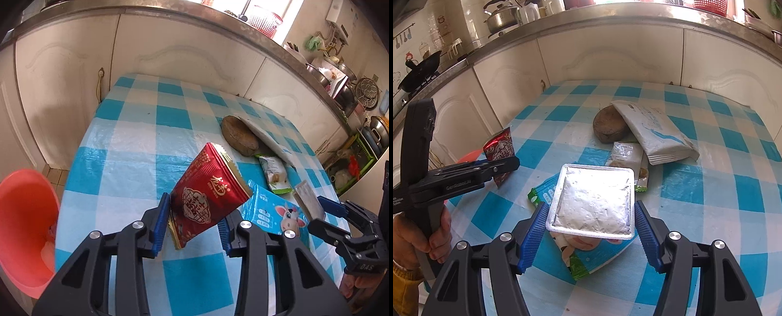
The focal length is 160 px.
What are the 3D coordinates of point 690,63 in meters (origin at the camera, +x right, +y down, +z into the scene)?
(0.248, -0.233, 0.287)

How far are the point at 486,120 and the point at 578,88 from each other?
0.589 meters

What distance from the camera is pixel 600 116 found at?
0.259 m

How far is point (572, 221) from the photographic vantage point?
4.29 inches

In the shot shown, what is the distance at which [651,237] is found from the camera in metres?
0.075

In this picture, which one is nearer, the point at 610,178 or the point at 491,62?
the point at 610,178

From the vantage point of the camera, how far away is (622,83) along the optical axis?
38.2cm

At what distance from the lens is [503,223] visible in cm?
16.9

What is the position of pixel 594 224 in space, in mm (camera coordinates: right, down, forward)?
(4, 46, 106)

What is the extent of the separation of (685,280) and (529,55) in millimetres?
591

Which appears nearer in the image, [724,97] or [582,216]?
[582,216]

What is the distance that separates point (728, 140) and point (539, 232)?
0.991 ft

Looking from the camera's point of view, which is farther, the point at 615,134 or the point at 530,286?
the point at 615,134

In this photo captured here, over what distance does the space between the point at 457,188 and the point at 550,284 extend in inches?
4.83

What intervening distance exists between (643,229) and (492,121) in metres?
0.880

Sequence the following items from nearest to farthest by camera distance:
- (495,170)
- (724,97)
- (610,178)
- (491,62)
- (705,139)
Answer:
(610,178), (495,170), (705,139), (724,97), (491,62)

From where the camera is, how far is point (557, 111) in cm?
32.5

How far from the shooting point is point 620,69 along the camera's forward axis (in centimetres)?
38.2

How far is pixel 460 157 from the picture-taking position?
1.978 ft

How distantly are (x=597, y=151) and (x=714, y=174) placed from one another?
0.549 feet

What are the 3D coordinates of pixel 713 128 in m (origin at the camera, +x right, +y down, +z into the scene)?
(0.224, -0.055, 0.224)

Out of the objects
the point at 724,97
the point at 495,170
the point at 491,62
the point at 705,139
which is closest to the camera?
the point at 495,170

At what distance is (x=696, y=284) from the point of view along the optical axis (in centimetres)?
8.9
